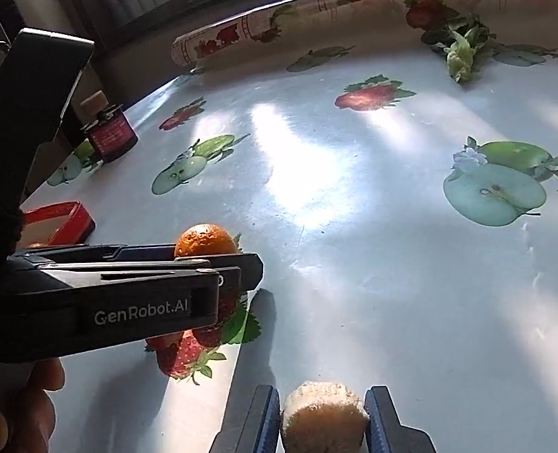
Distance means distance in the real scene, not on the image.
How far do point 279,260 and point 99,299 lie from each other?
0.404 feet

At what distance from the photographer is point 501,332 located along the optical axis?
0.440ft

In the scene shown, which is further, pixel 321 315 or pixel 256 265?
pixel 256 265

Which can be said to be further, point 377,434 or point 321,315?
point 321,315

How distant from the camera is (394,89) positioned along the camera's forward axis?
0.34 metres

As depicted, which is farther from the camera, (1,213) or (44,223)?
(44,223)

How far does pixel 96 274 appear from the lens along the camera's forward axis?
0.363 ft

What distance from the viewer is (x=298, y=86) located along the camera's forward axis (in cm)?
42.8

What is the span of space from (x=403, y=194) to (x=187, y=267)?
0.14m

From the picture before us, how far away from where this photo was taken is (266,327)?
0.593ft

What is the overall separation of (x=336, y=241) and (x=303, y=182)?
0.07 m

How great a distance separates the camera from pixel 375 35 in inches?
19.72

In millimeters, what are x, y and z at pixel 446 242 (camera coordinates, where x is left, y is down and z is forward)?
(-82, 6, 181)

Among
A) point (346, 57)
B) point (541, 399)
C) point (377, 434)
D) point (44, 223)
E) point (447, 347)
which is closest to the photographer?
point (377, 434)

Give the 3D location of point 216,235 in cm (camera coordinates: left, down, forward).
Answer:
(3.4, 0.4, 20.9)

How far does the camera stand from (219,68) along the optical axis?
2.064ft

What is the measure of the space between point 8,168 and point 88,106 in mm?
412

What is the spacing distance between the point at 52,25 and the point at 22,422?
7.027 feet

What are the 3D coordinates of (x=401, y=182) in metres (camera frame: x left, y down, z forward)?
(-0.073, -0.028, 0.229)

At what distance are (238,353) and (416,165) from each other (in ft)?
0.52

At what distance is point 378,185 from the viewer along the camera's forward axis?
0.23 metres

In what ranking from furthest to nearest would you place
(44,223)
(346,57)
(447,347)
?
(346,57)
(44,223)
(447,347)

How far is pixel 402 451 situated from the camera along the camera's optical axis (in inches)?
3.01
